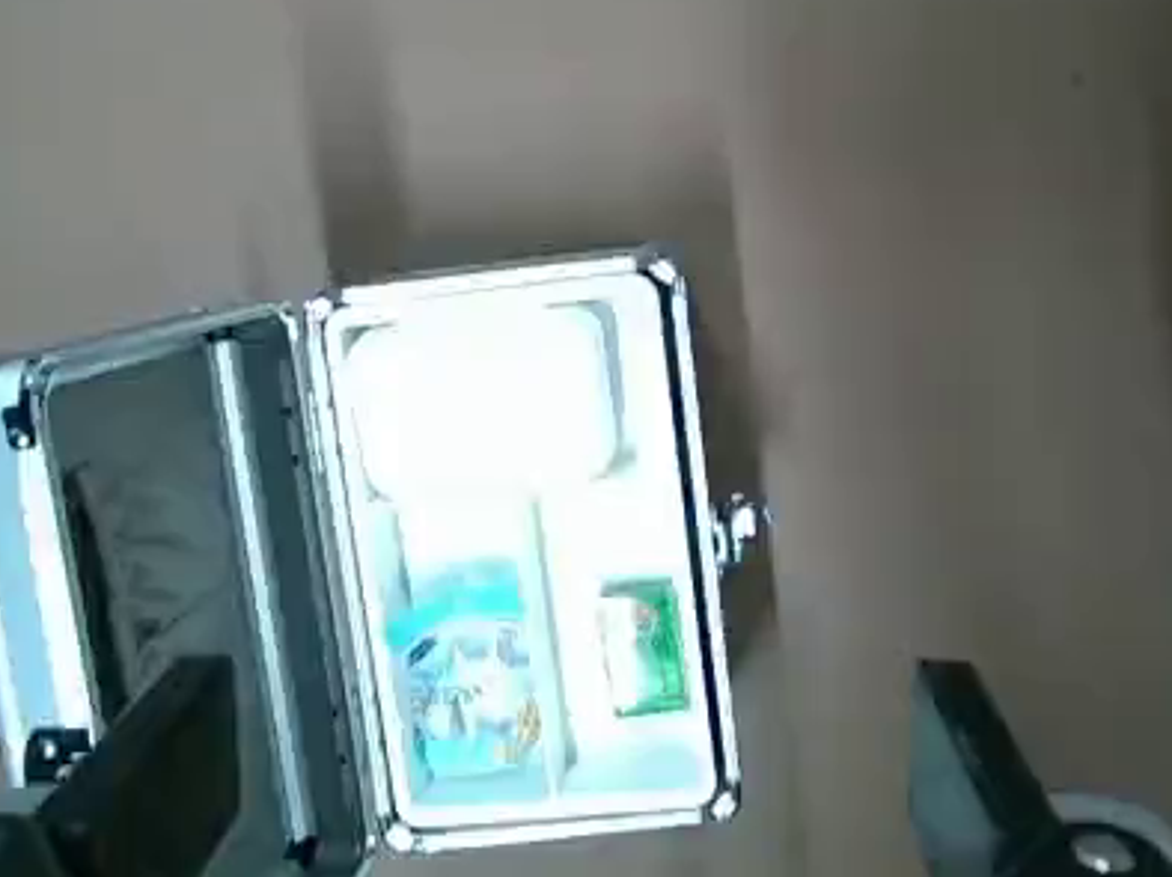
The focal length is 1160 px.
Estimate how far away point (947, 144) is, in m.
0.595
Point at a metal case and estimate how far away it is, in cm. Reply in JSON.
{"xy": [176, 489], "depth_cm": 43.9}
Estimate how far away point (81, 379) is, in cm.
37.8
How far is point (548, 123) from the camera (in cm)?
59.7
